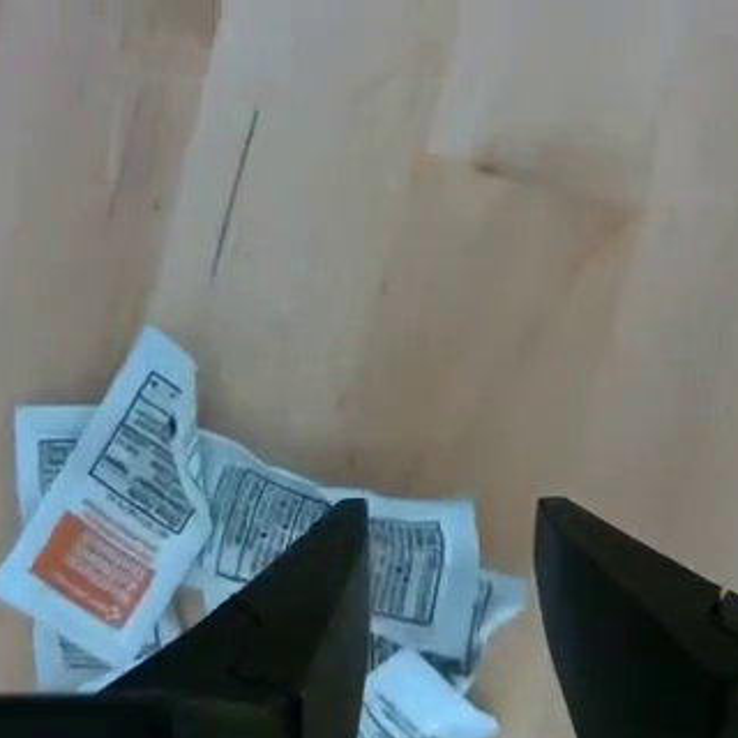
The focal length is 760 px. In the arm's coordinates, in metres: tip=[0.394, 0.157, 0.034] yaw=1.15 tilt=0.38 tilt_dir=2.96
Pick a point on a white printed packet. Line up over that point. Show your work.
White printed packet: pixel (270, 503)
Spot straight below the gripper: (470, 515)
Offset right in the image ~ -0.038 m
Offset up in the image ~ 0.001 m
Image right, in the arm's axes = (cos(yaw), sin(yaw)) = (cos(1.15), sin(1.15)) = (0.408, 0.913)
Image up, in the arm's axes = (-sin(yaw), cos(yaw)) = (-0.913, 0.408)
Move = offset right * image right + offset up * image up = -0.038 * (0.408, 0.913) + 0.001 * (-0.913, 0.408) = (-0.016, -0.034) m
Goal = tip + move = (0.394, 0.157) + (-0.016, -0.034) = (0.378, 0.123) m
Length of the move = sqrt((-0.016)**2 + (-0.034)**2) = 0.038 m
Lined up before the move (within 0.02 m)? 0.038 >= 0.02, so no
